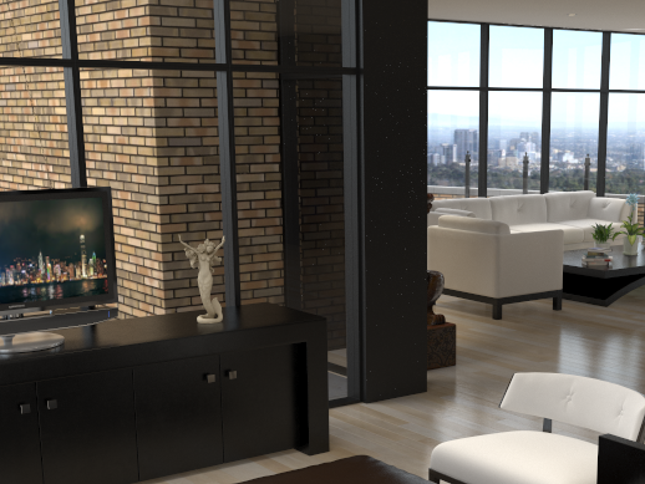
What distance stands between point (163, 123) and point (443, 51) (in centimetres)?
657

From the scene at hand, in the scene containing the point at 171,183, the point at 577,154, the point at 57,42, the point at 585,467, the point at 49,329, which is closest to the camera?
the point at 585,467

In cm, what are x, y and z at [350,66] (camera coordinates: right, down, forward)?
(17, -103, 670)

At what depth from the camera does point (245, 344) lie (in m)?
5.55

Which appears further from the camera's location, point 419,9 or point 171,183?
point 419,9

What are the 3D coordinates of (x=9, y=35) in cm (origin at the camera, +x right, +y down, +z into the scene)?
(-149, -98, 561)

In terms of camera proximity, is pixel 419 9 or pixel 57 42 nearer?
pixel 57 42

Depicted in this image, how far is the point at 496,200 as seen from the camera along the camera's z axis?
484 inches

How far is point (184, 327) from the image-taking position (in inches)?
220

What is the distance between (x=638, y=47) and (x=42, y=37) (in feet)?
32.1

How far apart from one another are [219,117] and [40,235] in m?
1.40

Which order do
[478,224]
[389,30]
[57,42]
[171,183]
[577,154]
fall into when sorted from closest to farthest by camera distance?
[57,42], [171,183], [389,30], [478,224], [577,154]

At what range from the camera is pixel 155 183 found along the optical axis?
608 centimetres

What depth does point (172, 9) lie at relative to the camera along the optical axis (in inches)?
238

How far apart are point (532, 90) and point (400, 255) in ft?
21.3

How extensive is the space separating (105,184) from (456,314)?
4685mm

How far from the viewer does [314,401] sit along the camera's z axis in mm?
5806

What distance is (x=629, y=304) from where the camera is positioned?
10266 mm

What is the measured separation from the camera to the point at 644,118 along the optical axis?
1400 cm

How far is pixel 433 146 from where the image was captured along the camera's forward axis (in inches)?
479

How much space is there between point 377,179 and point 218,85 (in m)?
1.14

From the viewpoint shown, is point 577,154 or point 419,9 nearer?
point 419,9

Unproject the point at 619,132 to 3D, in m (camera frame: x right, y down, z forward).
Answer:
(3.73, -1.38, 13.77)
